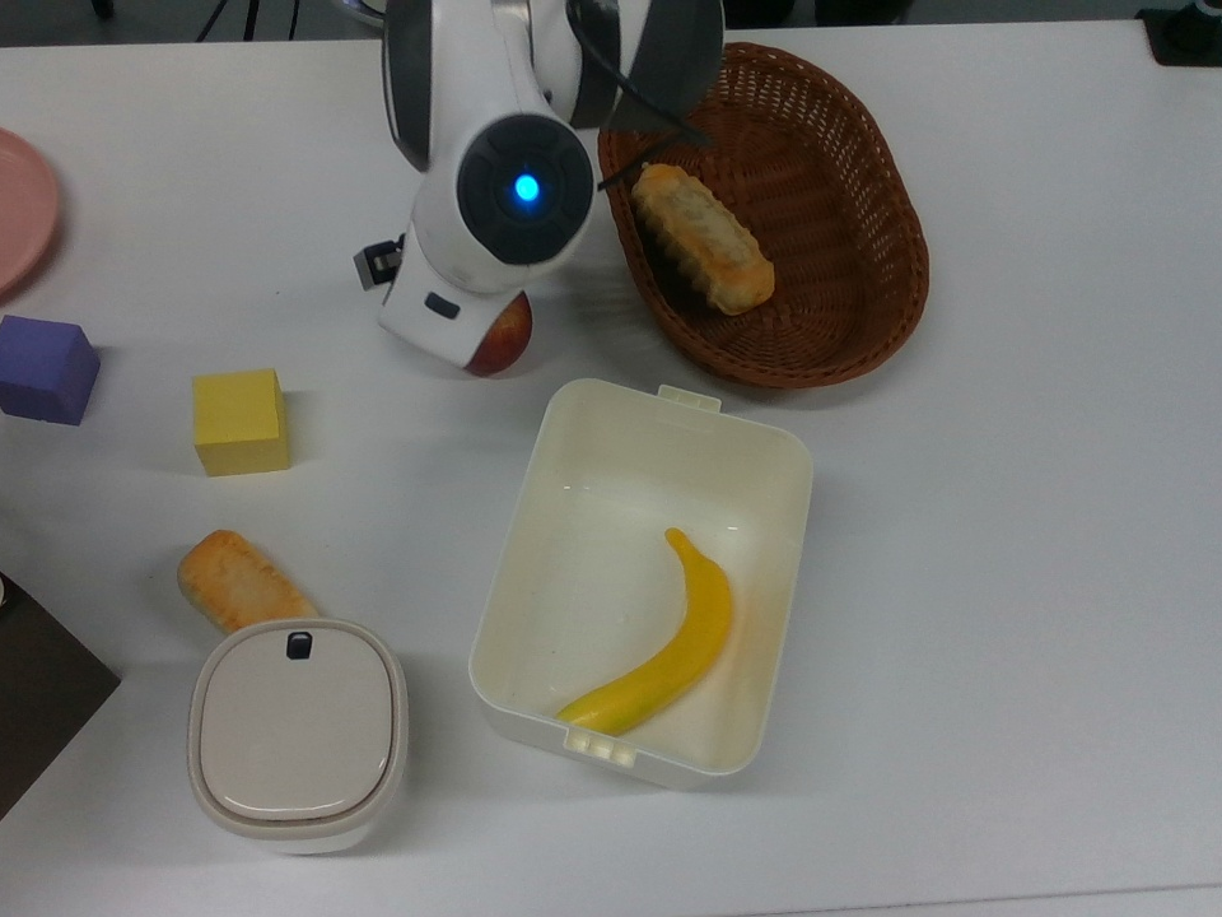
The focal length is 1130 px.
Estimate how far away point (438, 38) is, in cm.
56.8
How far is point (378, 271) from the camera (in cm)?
78.4
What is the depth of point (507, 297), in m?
0.693
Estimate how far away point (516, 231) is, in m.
0.554
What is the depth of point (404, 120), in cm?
59.2
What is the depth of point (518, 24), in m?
0.569
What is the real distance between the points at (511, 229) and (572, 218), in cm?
3.1
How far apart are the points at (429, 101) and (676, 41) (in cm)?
13.1
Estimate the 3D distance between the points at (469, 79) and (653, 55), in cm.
10.1
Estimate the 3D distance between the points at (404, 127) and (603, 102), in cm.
10.7
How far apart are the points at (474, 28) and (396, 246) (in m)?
0.275
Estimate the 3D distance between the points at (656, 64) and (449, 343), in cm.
20.8
